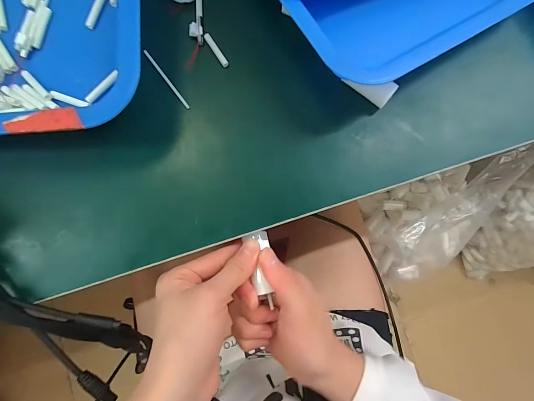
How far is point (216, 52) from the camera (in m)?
0.24
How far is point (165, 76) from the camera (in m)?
0.24
